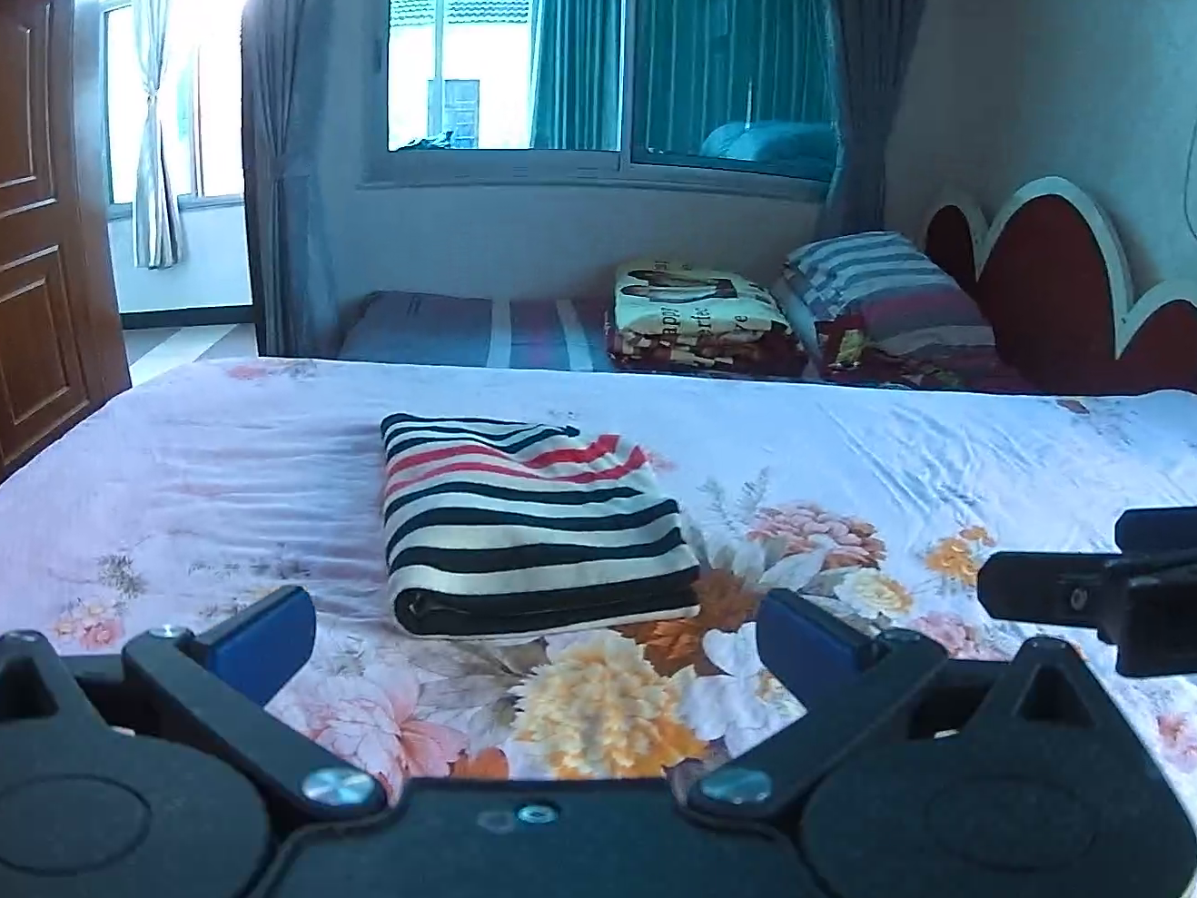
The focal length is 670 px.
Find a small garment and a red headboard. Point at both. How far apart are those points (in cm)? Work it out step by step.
Small garment: at (513, 526), depth ≈ 28.5 cm
Red headboard: at (1048, 275), depth ≈ 143.8 cm
Offset across the image ≈ 150.4 cm
Depth offset = 143.8 - 28.5 = 115.3 cm
Distance = sqrt(offset across the image^2 + depth offset^2) = sqrt(150.4^2 + 115.3^2) = 189.5 cm
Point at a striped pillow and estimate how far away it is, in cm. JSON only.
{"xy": [917, 312], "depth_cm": 153.4}
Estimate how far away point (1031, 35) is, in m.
1.372
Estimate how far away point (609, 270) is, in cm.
210.6
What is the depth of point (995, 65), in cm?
158.0
